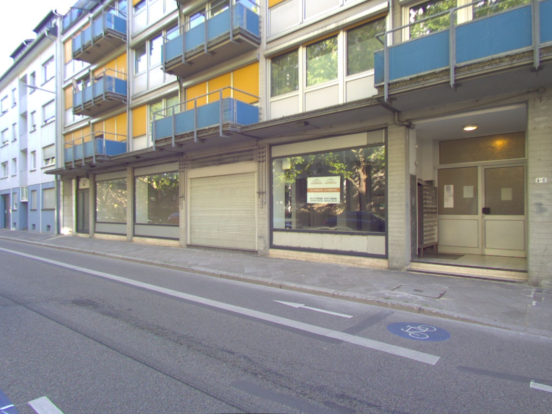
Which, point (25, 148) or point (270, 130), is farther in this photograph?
point (25, 148)

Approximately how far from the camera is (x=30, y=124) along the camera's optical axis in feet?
78.9

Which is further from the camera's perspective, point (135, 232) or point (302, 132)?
point (135, 232)

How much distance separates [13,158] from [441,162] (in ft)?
102

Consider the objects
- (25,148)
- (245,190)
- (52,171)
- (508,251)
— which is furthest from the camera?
(25,148)

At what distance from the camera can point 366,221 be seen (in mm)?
16656

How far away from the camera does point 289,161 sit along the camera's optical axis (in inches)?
410

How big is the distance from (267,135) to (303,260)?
367 centimetres

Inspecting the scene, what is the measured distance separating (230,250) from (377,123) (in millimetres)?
5985

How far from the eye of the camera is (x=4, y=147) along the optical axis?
28.6 meters

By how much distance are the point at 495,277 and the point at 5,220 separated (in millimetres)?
36755

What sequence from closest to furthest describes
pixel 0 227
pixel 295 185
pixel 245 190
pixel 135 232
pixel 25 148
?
1. pixel 245 190
2. pixel 295 185
3. pixel 135 232
4. pixel 25 148
5. pixel 0 227

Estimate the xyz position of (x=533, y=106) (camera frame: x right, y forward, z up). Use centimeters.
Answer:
(471, 667, 180)

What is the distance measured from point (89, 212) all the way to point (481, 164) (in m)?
17.6

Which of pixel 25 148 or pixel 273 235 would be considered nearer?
pixel 273 235

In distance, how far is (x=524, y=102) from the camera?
6.95m

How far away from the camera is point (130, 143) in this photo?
15354 millimetres

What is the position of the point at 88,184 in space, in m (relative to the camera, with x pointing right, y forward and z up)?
(-10.35, 18.27, 1.19)

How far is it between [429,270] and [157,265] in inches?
281

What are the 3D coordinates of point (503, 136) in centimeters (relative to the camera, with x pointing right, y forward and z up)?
(565, 900, 172)

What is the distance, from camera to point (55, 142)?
68.5ft

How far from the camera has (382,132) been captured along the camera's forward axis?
27.6 ft

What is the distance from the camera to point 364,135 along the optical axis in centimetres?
868
